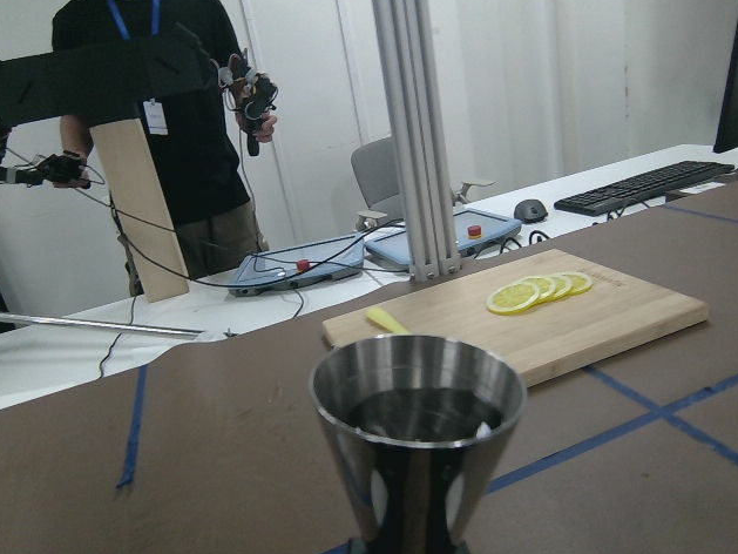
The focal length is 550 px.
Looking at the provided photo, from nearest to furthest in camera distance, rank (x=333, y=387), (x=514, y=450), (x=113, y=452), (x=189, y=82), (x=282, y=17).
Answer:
(x=333, y=387) → (x=514, y=450) → (x=113, y=452) → (x=189, y=82) → (x=282, y=17)

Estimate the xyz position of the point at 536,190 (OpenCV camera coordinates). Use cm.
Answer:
(47.5, -24.4, 154.5)

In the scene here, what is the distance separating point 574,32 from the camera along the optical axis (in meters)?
2.48

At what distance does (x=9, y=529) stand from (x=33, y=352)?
2.520 feet

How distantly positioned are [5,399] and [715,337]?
1.02 meters

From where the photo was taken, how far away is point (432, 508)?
16.8 centimetres

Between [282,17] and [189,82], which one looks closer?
[189,82]

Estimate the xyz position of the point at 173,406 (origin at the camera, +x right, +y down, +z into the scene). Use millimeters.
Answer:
(-202, 134, 563)

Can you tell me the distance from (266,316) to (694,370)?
0.74 m

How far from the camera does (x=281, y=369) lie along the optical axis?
1.956ft

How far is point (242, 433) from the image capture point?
494 millimetres

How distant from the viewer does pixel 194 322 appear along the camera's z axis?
3.547ft

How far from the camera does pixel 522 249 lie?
2.625 ft

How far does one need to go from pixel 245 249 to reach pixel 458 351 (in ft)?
4.88

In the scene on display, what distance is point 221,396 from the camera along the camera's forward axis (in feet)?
1.85

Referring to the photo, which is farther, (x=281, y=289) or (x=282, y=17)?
(x=282, y=17)

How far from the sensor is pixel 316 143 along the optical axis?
262.1cm

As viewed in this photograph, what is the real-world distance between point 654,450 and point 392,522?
282 millimetres

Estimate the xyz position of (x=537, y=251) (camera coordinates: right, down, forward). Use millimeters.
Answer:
(241, -36, 778)

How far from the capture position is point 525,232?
3.956 ft

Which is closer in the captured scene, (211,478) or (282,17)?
(211,478)

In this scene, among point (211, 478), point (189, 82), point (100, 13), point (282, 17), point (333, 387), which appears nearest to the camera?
point (333, 387)

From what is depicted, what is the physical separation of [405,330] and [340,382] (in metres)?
0.38
